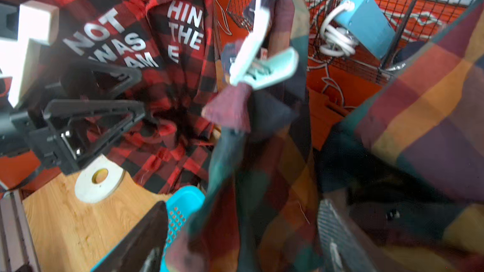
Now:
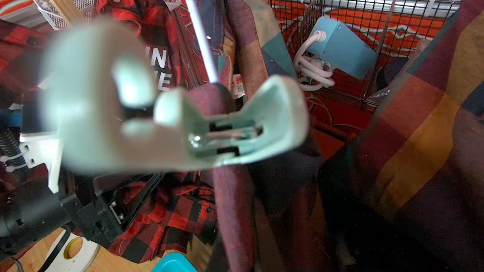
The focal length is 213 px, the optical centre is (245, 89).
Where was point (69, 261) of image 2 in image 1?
[96, 185]
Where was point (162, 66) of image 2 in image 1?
[196, 25]
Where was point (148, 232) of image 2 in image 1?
[166, 169]
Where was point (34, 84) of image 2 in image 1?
[96, 17]
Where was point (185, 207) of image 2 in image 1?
[200, 156]
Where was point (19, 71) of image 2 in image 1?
[86, 4]
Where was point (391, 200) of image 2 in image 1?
[396, 145]
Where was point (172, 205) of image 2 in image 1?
[190, 151]
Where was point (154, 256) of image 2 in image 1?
[169, 191]
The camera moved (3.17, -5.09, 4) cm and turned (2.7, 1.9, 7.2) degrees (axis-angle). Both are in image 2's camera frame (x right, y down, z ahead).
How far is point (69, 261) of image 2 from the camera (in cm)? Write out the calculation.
Match in image 1: (96, 185)
Lens distortion: small, but non-square pixels can throw off triangulation
Depth by eye: about 48.4 cm
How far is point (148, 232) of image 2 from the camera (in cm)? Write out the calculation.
Match in image 1: (166, 169)
Lens distortion: small, but non-square pixels can throw off triangulation
Depth by eye: about 46.4 cm
